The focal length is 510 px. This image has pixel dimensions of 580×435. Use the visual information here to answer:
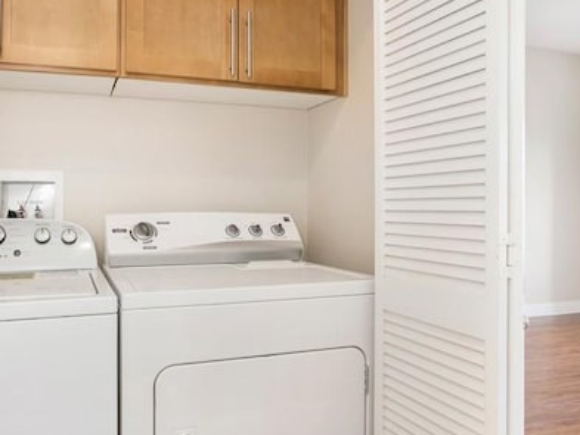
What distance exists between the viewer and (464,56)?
120 centimetres

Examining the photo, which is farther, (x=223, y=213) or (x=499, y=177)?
(x=223, y=213)

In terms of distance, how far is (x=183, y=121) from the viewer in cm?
204

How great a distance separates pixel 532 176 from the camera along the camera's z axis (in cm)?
442

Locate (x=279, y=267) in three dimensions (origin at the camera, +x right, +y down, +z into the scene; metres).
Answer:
(-0.04, 0.17, 1.81)

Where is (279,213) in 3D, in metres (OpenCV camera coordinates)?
(-0.05, -0.02, 2.23)

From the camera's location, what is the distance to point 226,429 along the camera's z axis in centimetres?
136

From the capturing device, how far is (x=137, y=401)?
125cm

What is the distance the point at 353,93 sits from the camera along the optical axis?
1907mm

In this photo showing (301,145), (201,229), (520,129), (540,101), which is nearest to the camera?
(520,129)

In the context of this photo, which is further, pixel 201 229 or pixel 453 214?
pixel 201 229

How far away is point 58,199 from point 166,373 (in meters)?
0.91

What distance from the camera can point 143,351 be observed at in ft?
4.11

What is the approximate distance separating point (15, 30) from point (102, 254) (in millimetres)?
852

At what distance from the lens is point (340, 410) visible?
1510 mm

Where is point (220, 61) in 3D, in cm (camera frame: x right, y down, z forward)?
(-24, -54, 172)

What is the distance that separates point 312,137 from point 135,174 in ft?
2.56

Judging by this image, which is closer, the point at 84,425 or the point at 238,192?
the point at 84,425

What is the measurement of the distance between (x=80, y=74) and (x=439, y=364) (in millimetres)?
1330

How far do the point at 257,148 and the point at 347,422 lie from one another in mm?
1139

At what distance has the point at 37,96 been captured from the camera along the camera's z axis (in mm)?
1793

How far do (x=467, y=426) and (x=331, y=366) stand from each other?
0.39 metres

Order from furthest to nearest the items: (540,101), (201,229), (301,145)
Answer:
(540,101) > (301,145) > (201,229)
